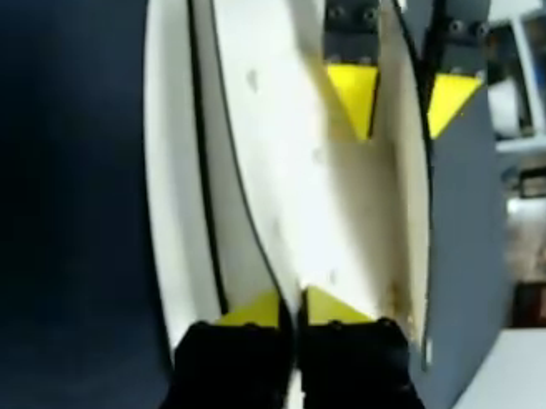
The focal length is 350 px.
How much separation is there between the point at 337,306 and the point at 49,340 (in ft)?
0.34

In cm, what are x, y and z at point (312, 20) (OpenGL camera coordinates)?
(1.8, 8.6, -15.0)

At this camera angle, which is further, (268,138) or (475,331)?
(475,331)

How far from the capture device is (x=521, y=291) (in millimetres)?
3440

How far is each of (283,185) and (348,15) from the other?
7.1cm

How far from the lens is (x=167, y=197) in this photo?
5.38 inches

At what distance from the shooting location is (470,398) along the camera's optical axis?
1.233 ft

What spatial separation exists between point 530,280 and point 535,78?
252.3 cm

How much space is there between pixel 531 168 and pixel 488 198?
2.34 metres

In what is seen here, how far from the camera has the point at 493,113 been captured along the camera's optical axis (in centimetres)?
210.4

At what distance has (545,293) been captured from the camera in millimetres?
3198

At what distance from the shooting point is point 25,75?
0.330 ft

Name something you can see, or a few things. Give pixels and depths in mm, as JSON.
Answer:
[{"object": "bag panel", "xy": [292, 172], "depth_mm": 135}]

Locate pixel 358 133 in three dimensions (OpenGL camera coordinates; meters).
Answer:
(0.039, 0.031, -0.154)

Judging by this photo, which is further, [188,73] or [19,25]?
[188,73]

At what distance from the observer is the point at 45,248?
0.11 metres

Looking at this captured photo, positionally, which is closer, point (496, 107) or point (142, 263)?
point (142, 263)

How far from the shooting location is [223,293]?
0.458ft
